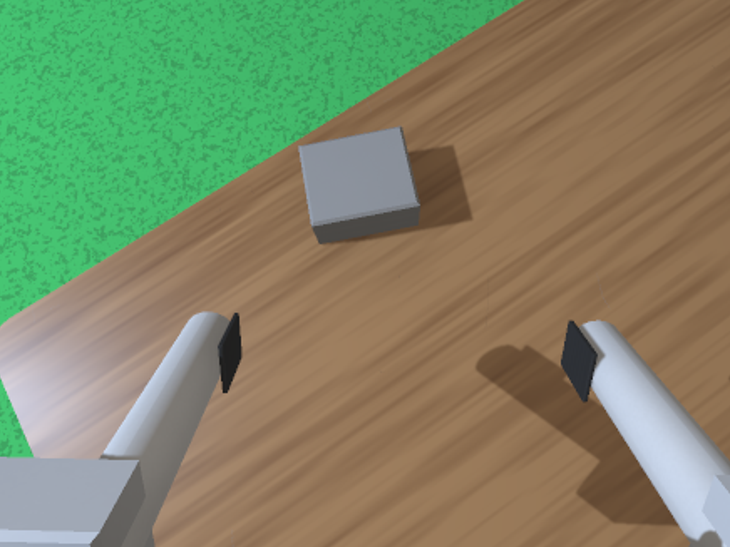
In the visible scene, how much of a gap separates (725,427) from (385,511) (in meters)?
0.14

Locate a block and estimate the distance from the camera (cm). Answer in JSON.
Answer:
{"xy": [359, 184], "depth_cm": 21.5}

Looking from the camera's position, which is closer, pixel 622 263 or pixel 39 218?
pixel 622 263

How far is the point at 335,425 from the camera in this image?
0.709 ft

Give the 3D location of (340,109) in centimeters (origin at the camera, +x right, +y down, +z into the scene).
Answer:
(-1.2, -8.1, 25.6)

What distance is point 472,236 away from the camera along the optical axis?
0.23 meters

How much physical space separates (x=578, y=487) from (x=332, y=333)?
0.11 m

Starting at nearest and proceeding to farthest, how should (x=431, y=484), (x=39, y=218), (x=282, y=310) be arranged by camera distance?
(x=431, y=484) → (x=282, y=310) → (x=39, y=218)

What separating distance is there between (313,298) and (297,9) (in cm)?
15.7

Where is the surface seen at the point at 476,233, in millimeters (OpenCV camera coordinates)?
(49, -18, 234)

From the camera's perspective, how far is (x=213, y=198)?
24.6cm

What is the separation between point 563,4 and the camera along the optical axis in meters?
0.26

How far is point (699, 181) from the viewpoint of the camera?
0.767ft

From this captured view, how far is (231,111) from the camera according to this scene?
10.21 inches

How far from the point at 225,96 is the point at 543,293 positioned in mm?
180

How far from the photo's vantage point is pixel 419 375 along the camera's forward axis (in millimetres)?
219

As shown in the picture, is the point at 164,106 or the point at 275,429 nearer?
the point at 275,429

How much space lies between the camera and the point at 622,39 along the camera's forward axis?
0.837ft
